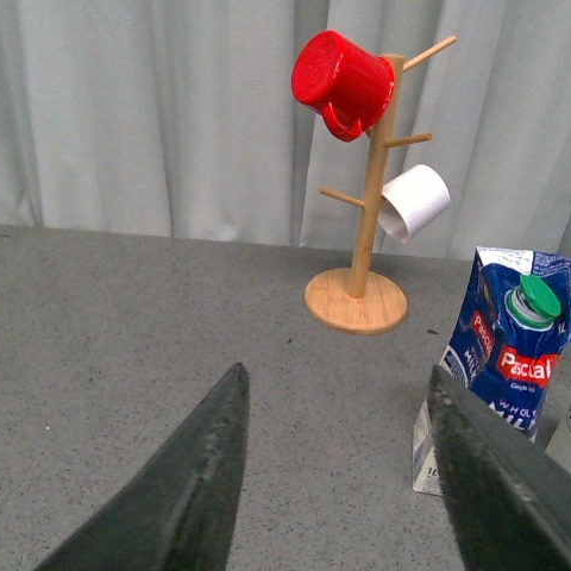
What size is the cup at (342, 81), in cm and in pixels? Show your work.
Real size ≈ 9.3 cm
Edges: (305, 45), (380, 117)
Apparent size = √((380 - 305)² + (117 - 45)²) = 104 px
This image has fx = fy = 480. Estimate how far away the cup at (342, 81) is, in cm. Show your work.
Depth = focal length · real size / apparent size = 480 · 9.3 / 104 = 42.9 cm
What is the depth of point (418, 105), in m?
0.598
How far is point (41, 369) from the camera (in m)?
0.483
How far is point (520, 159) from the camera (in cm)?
63.4
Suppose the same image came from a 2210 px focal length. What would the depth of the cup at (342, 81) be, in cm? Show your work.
Depth = focal length · real size / apparent size = 2210 · 9.3 / 104 = 197.6 cm
